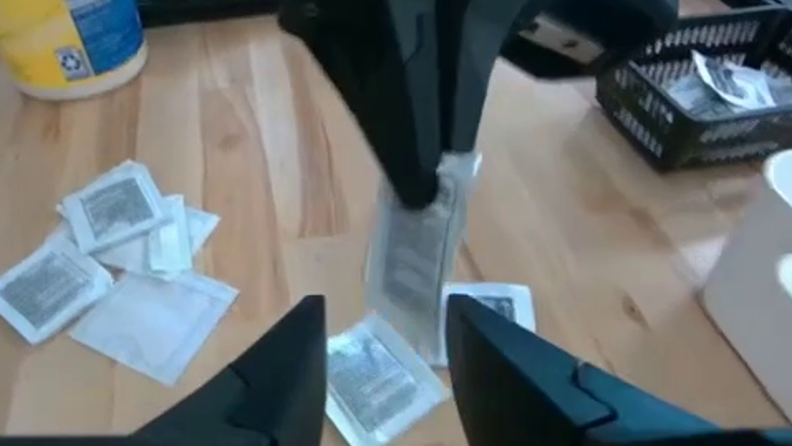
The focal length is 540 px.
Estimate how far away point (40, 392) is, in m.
0.25
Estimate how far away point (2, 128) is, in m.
0.38
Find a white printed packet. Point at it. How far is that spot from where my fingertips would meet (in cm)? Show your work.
Where the fingertips would meet: pixel (400, 324), depth: about 10.9 cm
White printed packet: pixel (385, 385), depth: about 24.8 cm
Ahead = object depth - fingertip depth = 24.8 - 10.9 = 13.9 cm
Right of the fingertips: about 0.7 cm
Down from the fingertips: about 5.2 cm
Total distance = sqrt(ahead^2 + right^2 + down^2) = sqrt(13.9^2 + 0.7^2 + 5.2^2) = 14.9 cm
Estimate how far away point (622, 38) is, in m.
0.19
